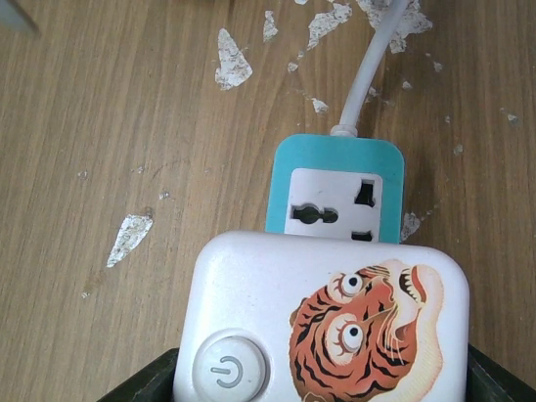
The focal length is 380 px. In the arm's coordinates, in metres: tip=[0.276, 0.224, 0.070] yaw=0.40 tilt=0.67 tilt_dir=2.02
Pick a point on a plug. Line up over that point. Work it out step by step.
Plug: pixel (337, 186)
Going straight down, the gripper lands at: (316, 367)
Error right in the picture ≈ 0.007 m
Error up in the picture ≈ 0.059 m
Picture right, in the arm's axes = (cos(yaw), sin(yaw)) = (cos(0.40), sin(0.40)) = (0.921, 0.389)
Picture up, in the arm's axes = (-sin(yaw), cos(yaw)) = (-0.389, 0.921)
Move = error right × picture right + error up × picture up = 0.007 × (0.921, 0.389) + 0.059 × (-0.389, 0.921) = (-0.017, 0.057) m
New position = tip + move = (0.276, 0.224) + (-0.017, 0.057) = (0.259, 0.281) m
Length of the move = √((-0.017)² + 0.057²) = 0.059 m
Lined up before moving (within 0.02 m)? 0.059 ≥ 0.02, so no
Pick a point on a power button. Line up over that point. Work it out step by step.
Power button: pixel (229, 366)
Going straight down, the gripper lands at: (316, 367)
Error right in the picture ≈ -0.016 m
Error up in the picture ≈ 0.003 m
Picture right, in the arm's axes = (cos(yaw), sin(yaw)) = (cos(0.40), sin(0.40)) = (0.921, 0.389)
Picture up, in the arm's axes = (-sin(yaw), cos(yaw)) = (-0.389, 0.921)
Move = error right × picture right + error up × picture up = -0.016 × (0.921, 0.389) + 0.003 × (-0.389, 0.921) = (-0.016, -0.003) m
New position = tip + move = (0.276, 0.224) + (-0.016, -0.003) = (0.260, 0.221) m
Length of the move = √((-0.016)² + (-0.003)²) = 0.016 m
Lined up before moving (within 0.02 m)? 0.016 < 0.02, so yes
